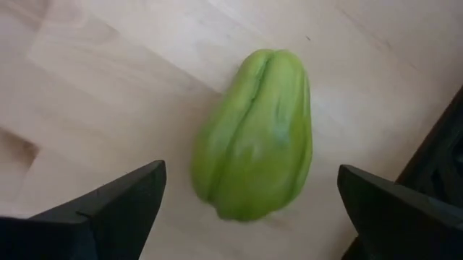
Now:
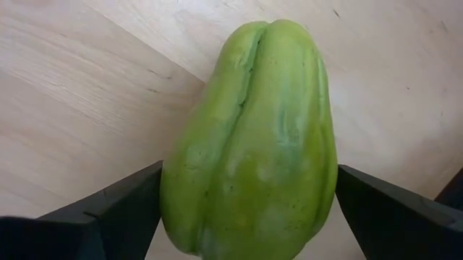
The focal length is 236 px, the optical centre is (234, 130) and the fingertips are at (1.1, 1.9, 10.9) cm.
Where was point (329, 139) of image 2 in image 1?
[307, 128]
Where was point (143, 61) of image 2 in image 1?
[171, 77]
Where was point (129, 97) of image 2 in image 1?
[161, 103]
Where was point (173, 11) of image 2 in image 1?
[193, 42]
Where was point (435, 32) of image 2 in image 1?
[382, 47]
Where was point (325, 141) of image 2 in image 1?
[304, 130]
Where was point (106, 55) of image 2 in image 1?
[145, 74]
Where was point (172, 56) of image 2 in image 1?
[192, 73]
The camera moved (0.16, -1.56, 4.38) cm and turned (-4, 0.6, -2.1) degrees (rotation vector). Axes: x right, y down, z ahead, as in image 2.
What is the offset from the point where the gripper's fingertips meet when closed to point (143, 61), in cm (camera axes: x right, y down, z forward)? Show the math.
Same point in image 1: (171, 77)
Lens distortion: small
With the camera's turn undone = (171, 77) rotated by (4, -0.6, 2.1) degrees = (169, 57)
Parallax in x = 169 - 143 = 26 px
Pixels from centre = 169 - 234 = -65 px
Depth = (focal length * move right - pixels from centre * move ahead) / parallax = (236 * 0.16 - (-65) * 4.38) / 26 = (37.76 - (-284.7)) / 26 = 322.46 / 26 = 12.4 cm
Right of the camera = (x - centre x) * depth / focal length = (143 - 234) * 12.4 / 236 = -4.8 cm
Down from the camera = (y - centre y) * depth / focal length = (61 - 130) * 12.4 / 236 = -3.6 cm
Offset = (right, down, depth) - fingertips = (-4.8, -3.6, 12.4) - (1.1, 1.9, 10.9) = (-5.9, -5.5, 1.5) cm
Would closing now pinch that exact spot? no
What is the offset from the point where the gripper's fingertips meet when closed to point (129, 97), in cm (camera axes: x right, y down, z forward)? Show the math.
Same point in image 1: (161, 103)
Lens distortion: small
With the camera's turn undone = (161, 103) rotated by (4, -0.6, 2.1) degrees = (159, 83)
Parallax in x = 159 - 129 = 30 px
Pixels from centre = 159 - 234 = -75 px
Depth = (focal length * move right - pixels from centre * move ahead) / parallax = (236 * 0.16 - (-75) * 4.38) / 30 = (37.76 - (-328.5)) / 30 = 366.26 / 30 = 12.2 cm
Right of the camera = (x - centre x) * depth / focal length = (129 - 234) * 12.2 / 236 = -5.4 cm
Down from the camera = (y - centre y) * depth / focal length = (97 - 130) * 12.2 / 236 = -1.7 cm
Offset = (right, down, depth) - fingertips = (-5.4, -1.7, 12.2) - (1.1, 1.9, 10.9) = (-6.5, -3.6, 1.3) cm
Would closing now pinch that exact spot? no
